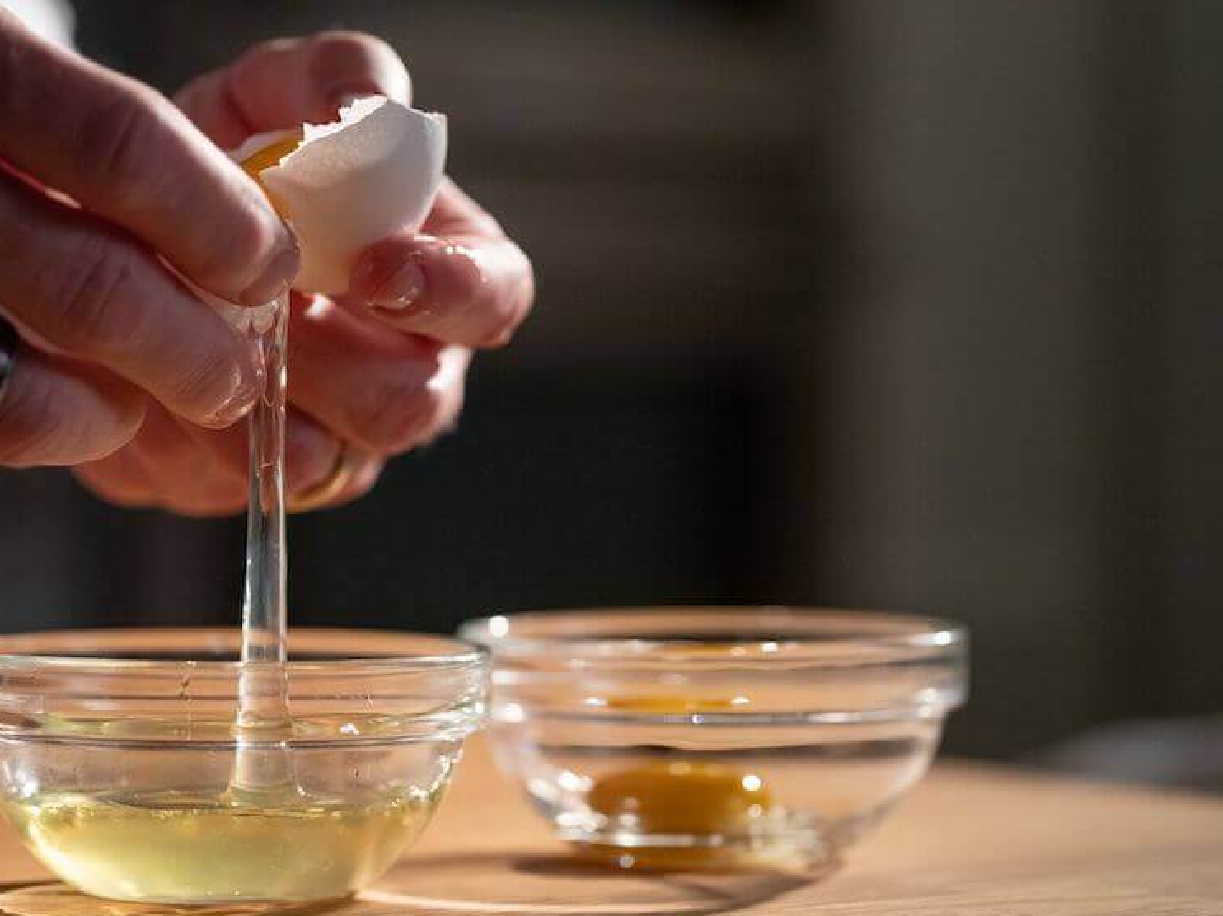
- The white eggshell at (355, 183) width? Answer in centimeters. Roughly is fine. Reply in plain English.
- About 4 centimeters, judging by the image.
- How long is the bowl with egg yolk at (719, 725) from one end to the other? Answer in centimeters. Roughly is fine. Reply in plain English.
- About 10 centimeters, I think.
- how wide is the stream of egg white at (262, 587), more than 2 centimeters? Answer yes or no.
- no
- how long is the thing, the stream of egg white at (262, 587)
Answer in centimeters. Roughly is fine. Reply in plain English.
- Maybe 9 centimeters.
